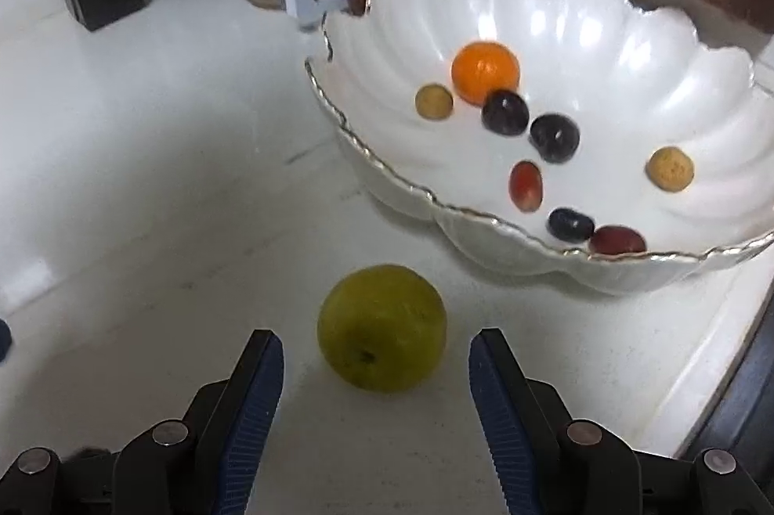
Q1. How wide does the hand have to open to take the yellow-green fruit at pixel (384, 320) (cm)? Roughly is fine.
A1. Approximately 5 centimeters.

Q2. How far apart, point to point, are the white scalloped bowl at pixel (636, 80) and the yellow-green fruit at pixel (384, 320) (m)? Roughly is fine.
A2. Approximately 0.27 meters.

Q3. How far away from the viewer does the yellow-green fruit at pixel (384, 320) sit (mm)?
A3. Approximately 161 millimeters.

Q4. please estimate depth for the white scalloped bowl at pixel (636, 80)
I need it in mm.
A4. Approximately 306 millimeters.

